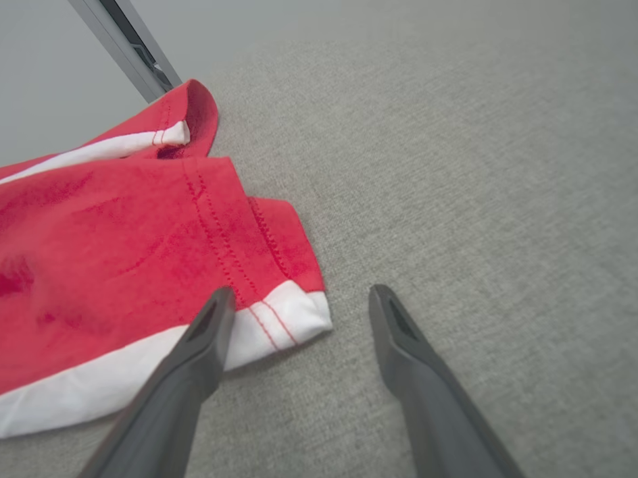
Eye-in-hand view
[INFO] estimated depth of the point at 299,390: 0.10 meters
[INFO] the point at 197,208 range from camera: 0.12 meters
[INFO] the point at 18,317 distance from lens: 0.13 meters
[INFO] true distance the point at 327,452 to the point at 26,131: 0.71 meters
[INFO] the point at 77,412 depth from viewpoint: 0.10 meters
[INFO] the point at 528,359 distance to camera: 0.09 meters
[INFO] line length the point at 197,208 to the point at 299,390: 0.07 meters
